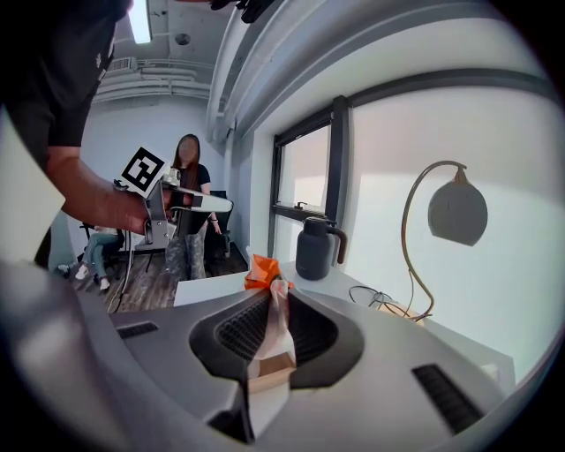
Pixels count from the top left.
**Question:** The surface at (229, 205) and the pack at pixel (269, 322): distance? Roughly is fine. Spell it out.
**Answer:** twenty-one centimetres

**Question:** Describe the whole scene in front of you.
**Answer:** A gripper is in the foreground, with a crumpled orange and clear plastic item at its jaws, in front of a light-coloured surface by a window. A dark jug and a lamp with a curved stem stand near the window. On the left, someone's arm reaches in near a device with a black-and-white marker, and other people are in the room behind.

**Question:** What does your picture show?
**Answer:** It shows a wide-angle view past a gripper towards a jug and a lamp by a window, with people in the room on the left.

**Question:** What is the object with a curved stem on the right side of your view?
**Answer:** A lamp with a grey shade

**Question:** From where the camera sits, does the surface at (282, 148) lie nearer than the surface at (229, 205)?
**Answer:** no

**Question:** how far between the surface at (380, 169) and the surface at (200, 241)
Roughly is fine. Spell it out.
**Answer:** one hundred forty-four centimetres

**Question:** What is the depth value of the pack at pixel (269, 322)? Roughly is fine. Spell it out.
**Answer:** ten centimetres

